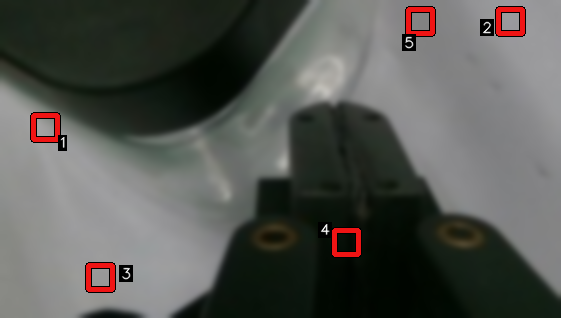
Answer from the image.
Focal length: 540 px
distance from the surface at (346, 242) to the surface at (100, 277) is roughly 8.2 centimetres
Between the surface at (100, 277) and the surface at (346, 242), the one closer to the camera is the surface at (346, 242).
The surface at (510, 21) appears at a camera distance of 15.1 centimetres.
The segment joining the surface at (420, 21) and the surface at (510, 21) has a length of 2.5 centimetres.
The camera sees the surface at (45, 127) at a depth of 15.1 centimetres.
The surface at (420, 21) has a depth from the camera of 15.3 centimetres.
